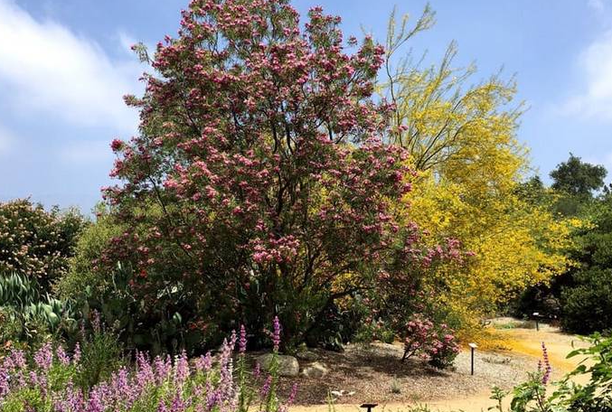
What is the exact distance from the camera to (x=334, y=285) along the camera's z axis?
33.8 ft

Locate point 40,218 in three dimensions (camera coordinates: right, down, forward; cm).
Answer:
(-762, 35, 1562)

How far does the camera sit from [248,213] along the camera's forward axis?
803 cm

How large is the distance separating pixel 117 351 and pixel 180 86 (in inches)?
186

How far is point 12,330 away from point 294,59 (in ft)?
17.7

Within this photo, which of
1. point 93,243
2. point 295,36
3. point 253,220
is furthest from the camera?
point 93,243

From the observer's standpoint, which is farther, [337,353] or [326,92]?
[337,353]

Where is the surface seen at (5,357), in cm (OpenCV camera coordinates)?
(-287, 145, 522)

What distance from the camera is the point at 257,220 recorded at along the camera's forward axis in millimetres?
8096

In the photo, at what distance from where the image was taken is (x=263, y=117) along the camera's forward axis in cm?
907

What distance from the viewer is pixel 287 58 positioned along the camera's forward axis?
862 cm

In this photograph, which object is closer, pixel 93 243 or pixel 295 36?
pixel 295 36

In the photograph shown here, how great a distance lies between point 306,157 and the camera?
8.70 meters

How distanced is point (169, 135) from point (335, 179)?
2.78 meters

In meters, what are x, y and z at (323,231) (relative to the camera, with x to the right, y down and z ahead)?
(0.27, 0.40, 8.68)

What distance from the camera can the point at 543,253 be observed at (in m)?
17.7

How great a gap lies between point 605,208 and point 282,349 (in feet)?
55.6

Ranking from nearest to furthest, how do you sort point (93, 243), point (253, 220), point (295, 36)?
point (253, 220), point (295, 36), point (93, 243)

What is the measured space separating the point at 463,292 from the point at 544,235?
20.7 feet

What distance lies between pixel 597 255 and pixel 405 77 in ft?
27.9

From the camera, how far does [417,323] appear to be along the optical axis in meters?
9.37

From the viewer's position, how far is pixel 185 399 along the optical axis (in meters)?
3.85
